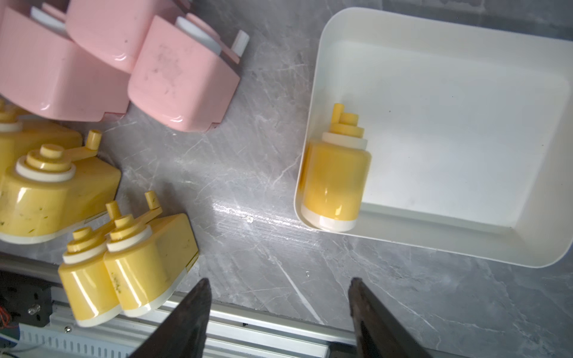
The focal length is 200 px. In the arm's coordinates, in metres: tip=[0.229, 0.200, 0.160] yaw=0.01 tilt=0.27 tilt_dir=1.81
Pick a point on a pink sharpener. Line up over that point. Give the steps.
Pink sharpener: pixel (183, 83)
Going straight down, the gripper lands at: (289, 193)
Gap right in the image ≈ -0.076 m
Gap up in the image ≈ 0.099 m
Image right, in the arm's axes = (cos(yaw), sin(yaw)) = (cos(0.01), sin(0.01)) = (1.000, 0.010)
Image up, in the arm's axes = (-sin(yaw), cos(yaw)) = (-0.010, 1.000)
Move = gap right × image right + gap up × image up = -0.076 × (1.000, 0.010) + 0.099 × (-0.010, 1.000) = (-0.077, 0.098) m
New position = tip + move = (0.229, 0.200) + (-0.077, 0.098) = (0.152, 0.298) m
Length of the move = √((-0.077)² + 0.098²) = 0.125 m
Lined up to begin with (within 0.02 m)? 0.125 ≥ 0.02, so no
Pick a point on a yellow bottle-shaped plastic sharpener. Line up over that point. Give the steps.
Yellow bottle-shaped plastic sharpener: pixel (337, 158)
Going straight down, the gripper lands at: (289, 193)
Gap right in the image ≈ 0.036 m
Gap up in the image ≈ 0.051 m
Image right, in the arm's axes = (cos(yaw), sin(yaw)) = (cos(0.01), sin(0.01)) = (1.000, 0.010)
Image up, in the arm's axes = (-sin(yaw), cos(yaw)) = (-0.010, 1.000)
Move = gap right × image right + gap up × image up = 0.036 × (1.000, 0.010) + 0.051 × (-0.010, 1.000) = (0.035, 0.051) m
New position = tip + move = (0.229, 0.200) + (0.035, 0.051) = (0.264, 0.251) m
Length of the move = √(0.035² + 0.051²) = 0.062 m
Lined up to begin with (within 0.02 m)? 0.062 ≥ 0.02, so no
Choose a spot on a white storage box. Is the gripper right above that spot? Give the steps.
White storage box: pixel (458, 95)
Going straight down, the gripper lands at: (289, 193)
Gap right in the image ≈ 0.172 m
Gap up in the image ≈ 0.103 m
Image right, in the arm's axes = (cos(yaw), sin(yaw)) = (cos(0.01), sin(0.01)) = (1.000, 0.010)
Image up, in the arm's axes = (-sin(yaw), cos(yaw)) = (-0.010, 1.000)
Move = gap right × image right + gap up × image up = 0.172 × (1.000, 0.010) + 0.103 × (-0.010, 1.000) = (0.171, 0.105) m
New position = tip + move = (0.229, 0.200) + (0.171, 0.105) = (0.400, 0.305) m
Length of the move = √(0.171² + 0.105²) = 0.201 m
Lined up (within 0.02 m)? 0.201 ≥ 0.02, so no
